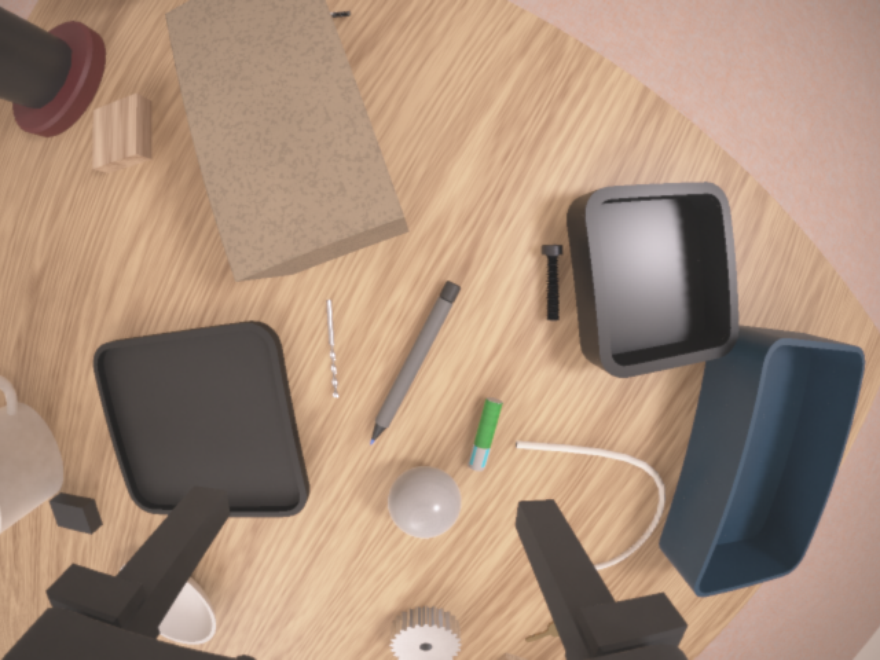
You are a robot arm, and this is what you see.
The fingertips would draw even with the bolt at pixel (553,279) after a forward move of 109 mm.
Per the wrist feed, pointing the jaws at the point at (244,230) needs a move up.
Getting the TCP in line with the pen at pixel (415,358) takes 18 mm right and 29 mm up.
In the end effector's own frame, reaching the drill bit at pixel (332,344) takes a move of 29 mm left, 36 mm up and 118 mm forward.
